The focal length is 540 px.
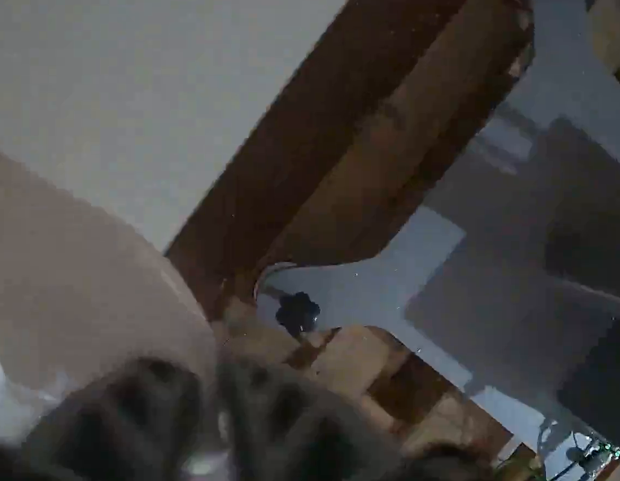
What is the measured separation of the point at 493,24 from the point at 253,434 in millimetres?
939

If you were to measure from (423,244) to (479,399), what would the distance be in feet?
0.882

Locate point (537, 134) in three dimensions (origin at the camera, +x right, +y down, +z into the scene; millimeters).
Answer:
(349, -158, 836)

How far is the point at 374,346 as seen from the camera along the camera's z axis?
0.921 m

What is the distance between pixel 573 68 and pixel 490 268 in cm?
33.3

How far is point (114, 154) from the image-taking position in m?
0.220

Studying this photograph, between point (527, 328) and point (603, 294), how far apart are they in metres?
0.132

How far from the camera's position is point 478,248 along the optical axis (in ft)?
2.770

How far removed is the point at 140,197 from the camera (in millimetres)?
224

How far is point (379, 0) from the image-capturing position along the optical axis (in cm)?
107.5

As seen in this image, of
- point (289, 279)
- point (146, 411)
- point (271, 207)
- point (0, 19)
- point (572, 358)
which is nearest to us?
point (146, 411)

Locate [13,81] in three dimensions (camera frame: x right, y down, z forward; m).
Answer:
(-0.127, -0.069, 0.208)

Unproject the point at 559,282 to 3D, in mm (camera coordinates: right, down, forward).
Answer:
(391, 67, 869)

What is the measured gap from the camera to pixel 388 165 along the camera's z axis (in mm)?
886

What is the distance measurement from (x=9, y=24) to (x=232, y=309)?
2.277ft

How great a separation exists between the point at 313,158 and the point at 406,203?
0.844 feet

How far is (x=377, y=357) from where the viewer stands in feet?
3.037

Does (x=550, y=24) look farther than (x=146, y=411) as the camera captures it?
Yes

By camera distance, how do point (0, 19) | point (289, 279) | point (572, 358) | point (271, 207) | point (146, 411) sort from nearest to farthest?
point (146, 411), point (0, 19), point (289, 279), point (572, 358), point (271, 207)

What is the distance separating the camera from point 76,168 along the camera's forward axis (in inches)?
8.57

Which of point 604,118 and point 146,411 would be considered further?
point 604,118

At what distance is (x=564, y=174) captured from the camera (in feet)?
2.800

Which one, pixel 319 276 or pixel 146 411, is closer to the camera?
pixel 146 411
